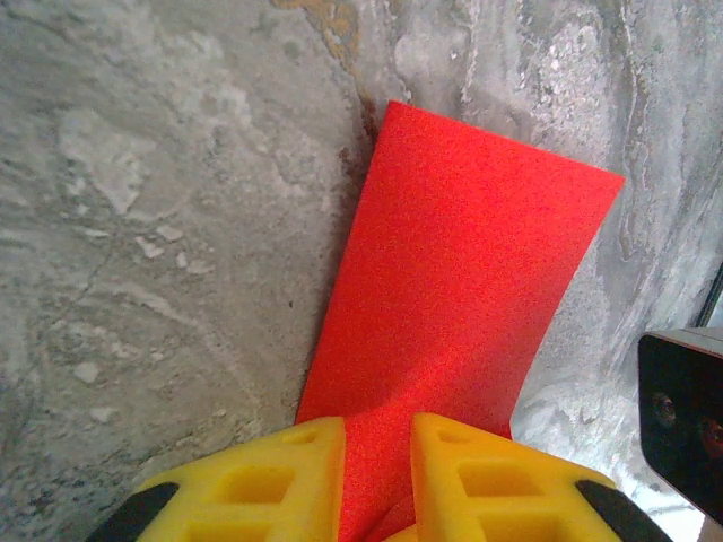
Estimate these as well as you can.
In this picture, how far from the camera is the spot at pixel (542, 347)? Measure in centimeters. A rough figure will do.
16 cm
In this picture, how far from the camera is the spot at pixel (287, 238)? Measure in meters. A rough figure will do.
0.07 m
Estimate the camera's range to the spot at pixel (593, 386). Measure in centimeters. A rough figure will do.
22 cm
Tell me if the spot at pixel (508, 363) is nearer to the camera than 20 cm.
yes
